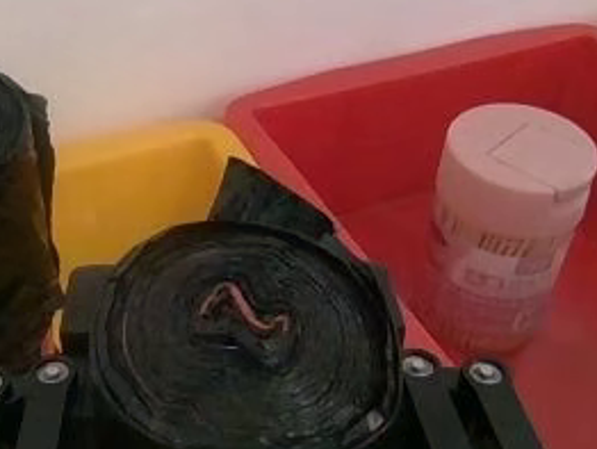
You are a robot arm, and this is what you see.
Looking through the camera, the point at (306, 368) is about 14.2 cm away.
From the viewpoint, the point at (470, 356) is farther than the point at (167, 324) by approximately 21.4 cm.
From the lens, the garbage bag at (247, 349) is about 14.2 cm away.
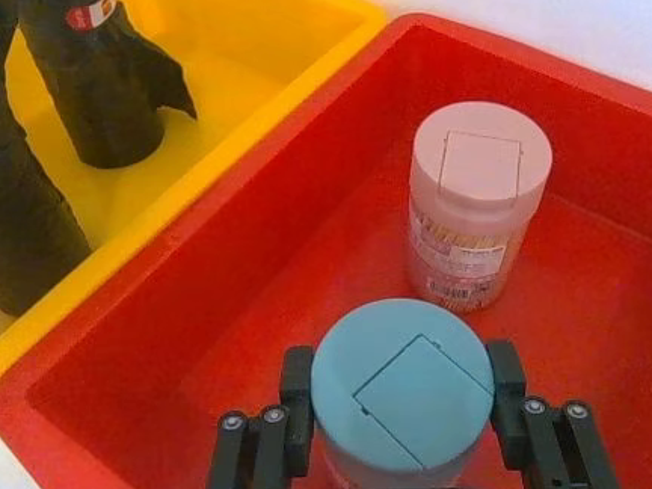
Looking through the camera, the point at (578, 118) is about 25.6 cm away.
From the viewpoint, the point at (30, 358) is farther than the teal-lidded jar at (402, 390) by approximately 4.0 cm.
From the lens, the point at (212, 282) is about 23.4 cm away.
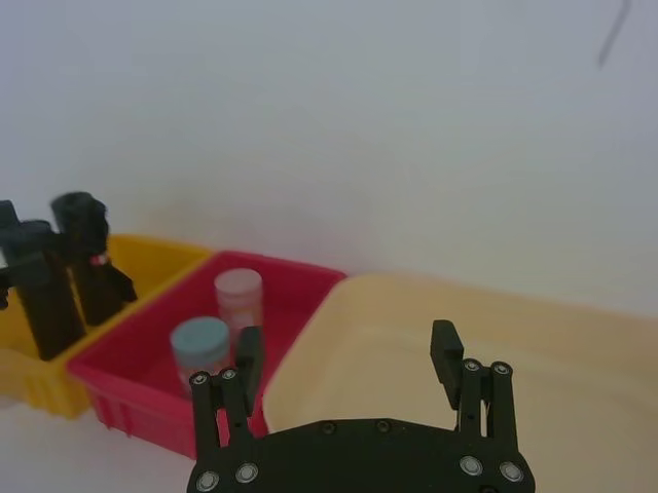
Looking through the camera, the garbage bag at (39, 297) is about 37.1 cm away.
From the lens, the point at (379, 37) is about 37.7 cm away.
